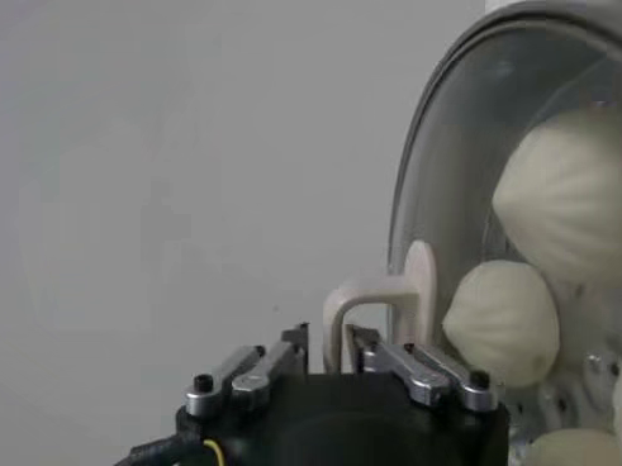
> which is nearer, the point at (37, 167) or the point at (604, 122)
Reply in plain English.
the point at (604, 122)
> how far away is the point at (108, 67) from the point at (177, 200)
(Unit: centimeters) Reply in plain English.
Approximately 17.2cm.
> What distance separates the point at (108, 67) from the camera? (Unit: centimeters) Reply in plain English.
Approximately 47.9cm.
> Calculate the distance from the point at (66, 24) to the point at (70, 214). (Unit: centimeters) Reply in plain English.
The distance is about 21.9cm.
> Can you estimate how far the point at (170, 369) is from the point at (37, 167)? (Unit: centimeters) Reply in plain English.
They're about 29.2cm apart.
> How far does the point at (70, 214) lie from the point of view of this shot? (Unit: centimeters) Reply in plain English.
Its depth is about 49.6cm.
> Work out how far the point at (170, 369) is from the camera's viewpoint. (Unit: centimeters) Reply in plain English.
I'd estimate 52.3cm.
